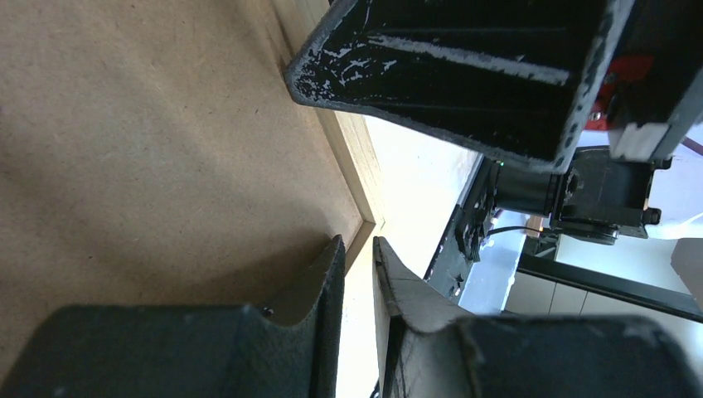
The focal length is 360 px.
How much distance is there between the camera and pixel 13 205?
0.213 feet

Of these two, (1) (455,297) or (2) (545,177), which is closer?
(1) (455,297)

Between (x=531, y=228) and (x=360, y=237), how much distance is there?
29.7 centimetres

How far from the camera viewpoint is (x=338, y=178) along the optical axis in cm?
15.1

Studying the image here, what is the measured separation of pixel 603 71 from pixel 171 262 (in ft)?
0.344

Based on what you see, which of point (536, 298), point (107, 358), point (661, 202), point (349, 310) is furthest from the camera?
point (536, 298)

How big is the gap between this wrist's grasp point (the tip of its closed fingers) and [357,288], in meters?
0.044

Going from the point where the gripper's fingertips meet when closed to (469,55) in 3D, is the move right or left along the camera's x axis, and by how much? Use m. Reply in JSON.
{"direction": "right", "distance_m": 0.024}

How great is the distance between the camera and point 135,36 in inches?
3.01

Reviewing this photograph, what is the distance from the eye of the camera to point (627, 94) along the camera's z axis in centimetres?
6.9

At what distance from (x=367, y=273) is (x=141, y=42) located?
142 millimetres

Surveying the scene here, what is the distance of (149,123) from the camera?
82 mm

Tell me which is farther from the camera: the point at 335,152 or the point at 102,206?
the point at 335,152

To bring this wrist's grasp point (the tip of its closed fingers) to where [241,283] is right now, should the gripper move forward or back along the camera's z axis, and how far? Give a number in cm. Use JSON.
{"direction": "back", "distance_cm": 3.5}

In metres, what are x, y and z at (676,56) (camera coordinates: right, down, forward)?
(0.055, -0.025, 0.061)

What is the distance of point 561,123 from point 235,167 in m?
0.084

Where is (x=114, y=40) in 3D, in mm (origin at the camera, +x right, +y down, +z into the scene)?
(-50, -33, 73)

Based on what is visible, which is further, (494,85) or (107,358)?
(494,85)

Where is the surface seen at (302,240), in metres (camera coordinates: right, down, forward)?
(-0.021, 0.016, 0.138)

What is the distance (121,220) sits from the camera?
8.1 centimetres

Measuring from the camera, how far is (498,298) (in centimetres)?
67.7

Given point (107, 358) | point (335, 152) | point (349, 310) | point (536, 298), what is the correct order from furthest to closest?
point (536, 298), point (349, 310), point (335, 152), point (107, 358)

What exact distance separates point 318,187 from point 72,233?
8.1 centimetres

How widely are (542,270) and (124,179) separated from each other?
4663 mm

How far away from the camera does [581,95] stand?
0.218 feet

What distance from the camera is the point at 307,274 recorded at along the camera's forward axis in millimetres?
100

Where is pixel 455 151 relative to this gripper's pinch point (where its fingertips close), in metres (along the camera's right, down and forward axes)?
(0.082, -0.059, 0.149)
